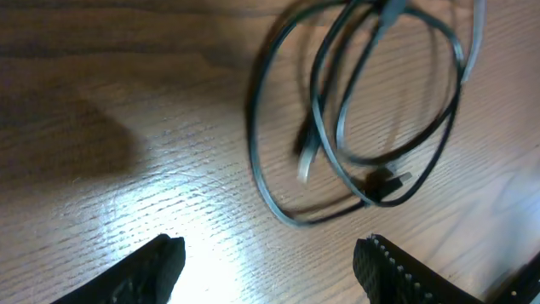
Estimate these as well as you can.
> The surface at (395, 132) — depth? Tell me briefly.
From where the picture was taken, the surface at (395, 132) is about 192 millimeters away.
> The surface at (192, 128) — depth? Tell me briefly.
From where the picture was taken, the surface at (192, 128) is about 123 millimeters away.
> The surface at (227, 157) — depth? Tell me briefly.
From where the picture was taken, the surface at (227, 157) is about 135 millimeters away.
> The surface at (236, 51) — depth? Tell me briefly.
From where the picture was taken, the surface at (236, 51) is about 124 millimeters away.
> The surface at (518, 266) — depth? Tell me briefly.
From where the picture was taken, the surface at (518, 266) is about 406 millimeters away.
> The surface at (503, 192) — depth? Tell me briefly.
From where the picture was taken, the surface at (503, 192) is about 313 millimeters away.
